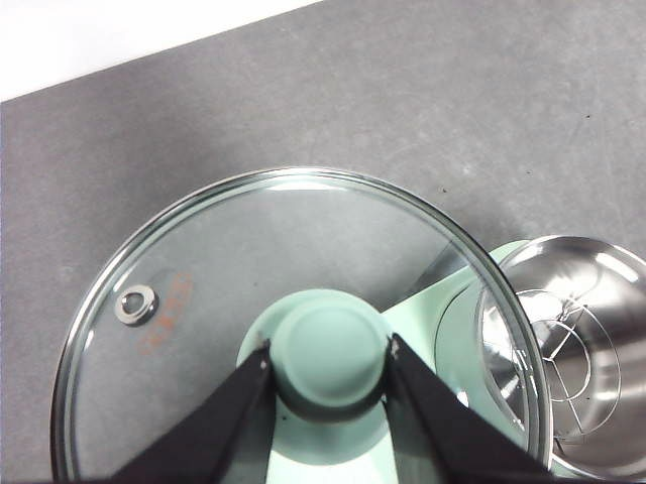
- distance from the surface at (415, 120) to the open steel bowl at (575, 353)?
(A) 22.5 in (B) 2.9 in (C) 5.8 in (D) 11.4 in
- (D) 11.4 in
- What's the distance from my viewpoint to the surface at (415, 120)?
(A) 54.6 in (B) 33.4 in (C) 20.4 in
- (C) 20.4 in
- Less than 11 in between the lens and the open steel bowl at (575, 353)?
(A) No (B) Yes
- (A) No
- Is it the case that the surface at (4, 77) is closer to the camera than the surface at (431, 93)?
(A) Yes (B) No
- (A) Yes
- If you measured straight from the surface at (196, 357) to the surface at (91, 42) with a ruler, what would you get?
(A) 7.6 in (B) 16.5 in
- (B) 16.5 in
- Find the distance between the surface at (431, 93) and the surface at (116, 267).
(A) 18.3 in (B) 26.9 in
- (A) 18.3 in
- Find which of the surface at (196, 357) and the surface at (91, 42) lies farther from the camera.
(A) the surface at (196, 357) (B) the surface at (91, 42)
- (B) the surface at (91, 42)
